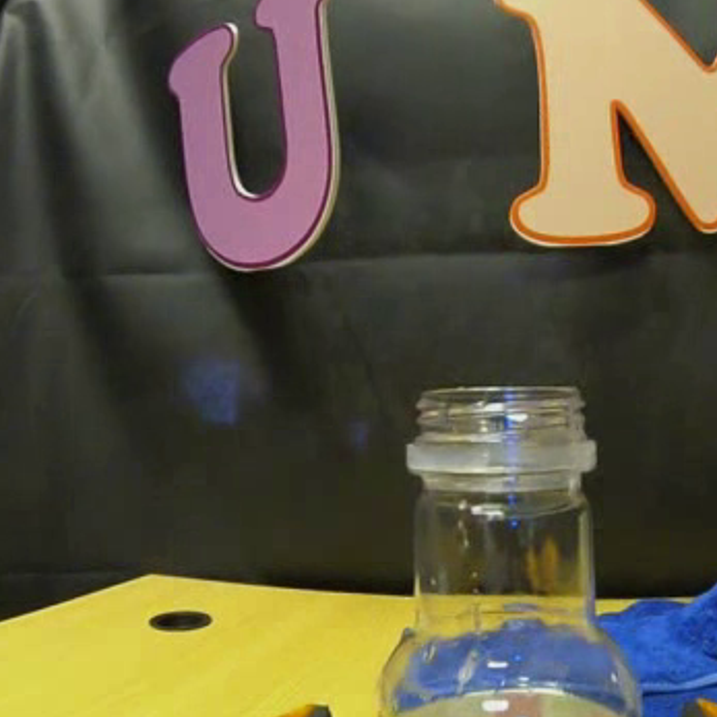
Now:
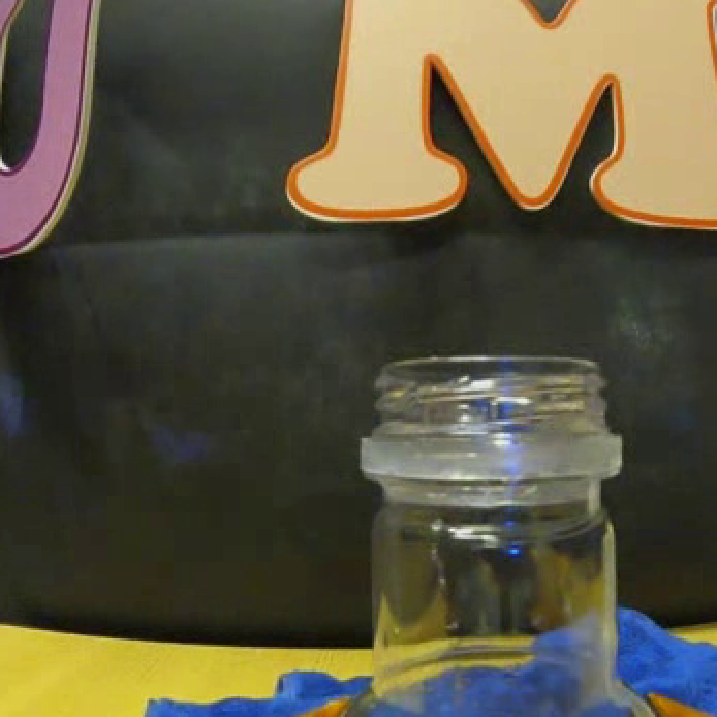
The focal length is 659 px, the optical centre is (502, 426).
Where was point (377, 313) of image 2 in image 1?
[585, 319]
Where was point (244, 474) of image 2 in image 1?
hidden
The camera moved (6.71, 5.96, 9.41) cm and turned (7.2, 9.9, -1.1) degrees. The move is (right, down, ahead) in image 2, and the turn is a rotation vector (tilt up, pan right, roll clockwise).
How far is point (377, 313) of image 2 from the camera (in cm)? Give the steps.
In image 1: (585, 319)
Lens distortion: too large to triangulate
Depth ~ 42.3 cm
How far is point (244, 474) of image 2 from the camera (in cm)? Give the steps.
In image 1: hidden, so can't triangulate
Depth ~ 42.4 cm
